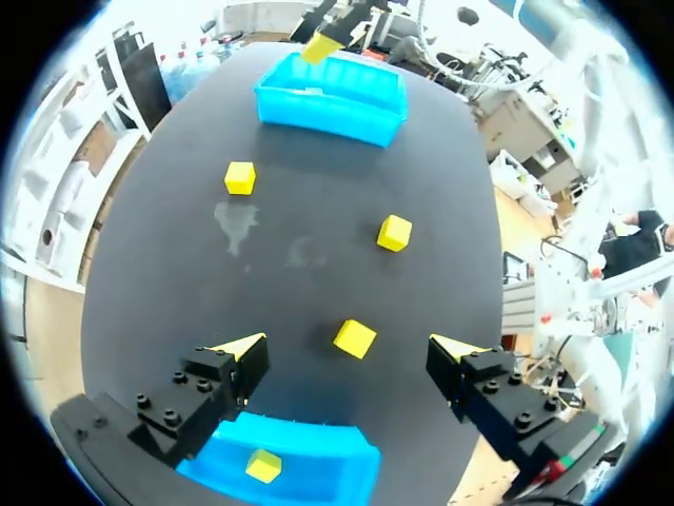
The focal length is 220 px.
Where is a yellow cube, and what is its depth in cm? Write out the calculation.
Position in the image: (355, 337)
Endpoints: (346, 352), (362, 324)
Size in the image = sqrt((362 - 346)^2 + (352 - 324)^2) = 32 px
True size: about 3.3 cm
Depth = focal length * true size / size in the image = 220 * 3.3 / 32 = 22.7 cm
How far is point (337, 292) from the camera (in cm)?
25.1
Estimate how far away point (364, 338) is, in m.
0.215
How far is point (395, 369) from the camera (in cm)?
24.1
